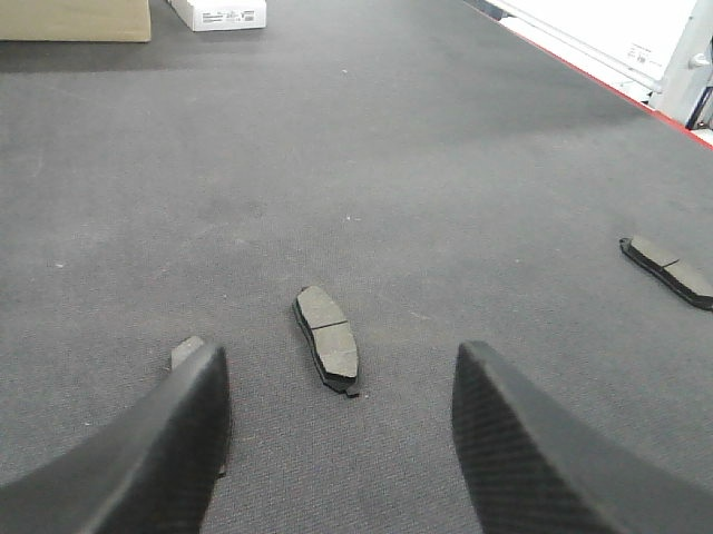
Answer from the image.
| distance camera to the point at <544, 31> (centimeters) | 119 |
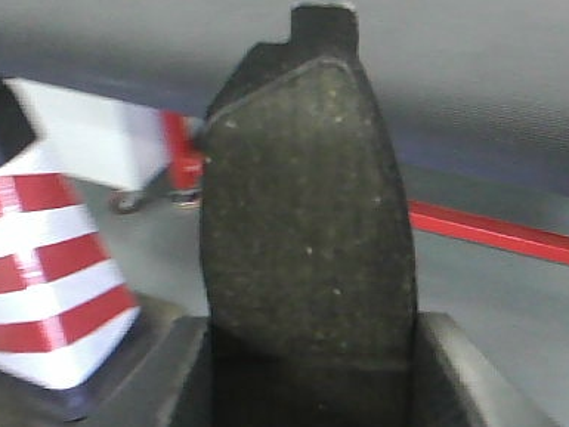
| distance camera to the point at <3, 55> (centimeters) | 87 |
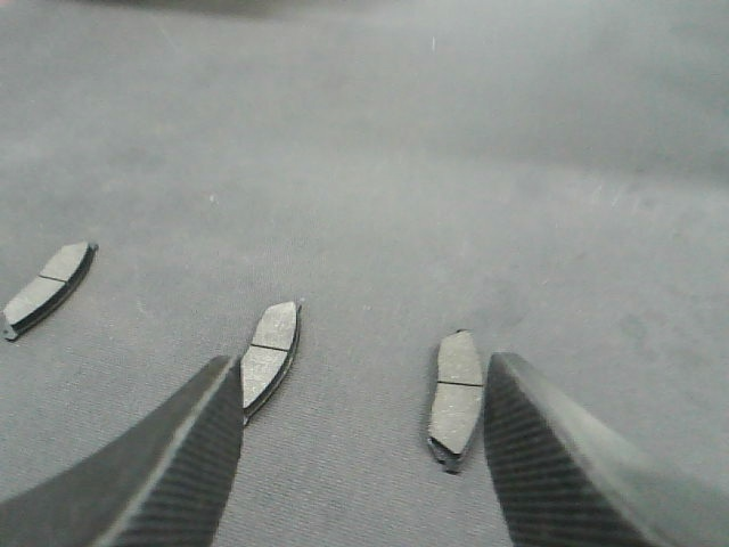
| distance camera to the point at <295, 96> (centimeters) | 75 |
